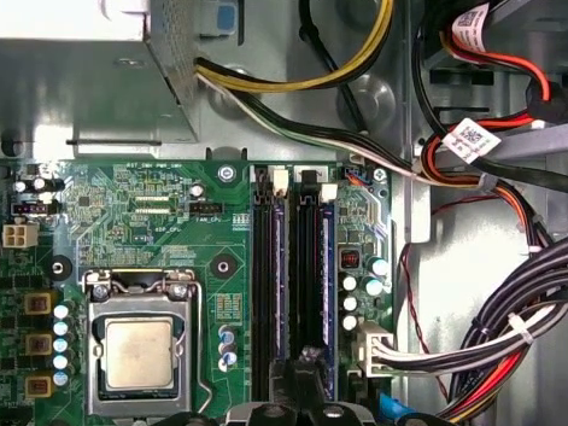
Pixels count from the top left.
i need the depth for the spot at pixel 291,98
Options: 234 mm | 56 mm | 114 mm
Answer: 234 mm
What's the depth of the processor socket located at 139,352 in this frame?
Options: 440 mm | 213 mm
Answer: 213 mm
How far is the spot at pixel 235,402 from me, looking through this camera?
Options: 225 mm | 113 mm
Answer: 225 mm
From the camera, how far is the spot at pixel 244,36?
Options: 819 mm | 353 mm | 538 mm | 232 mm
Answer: 232 mm
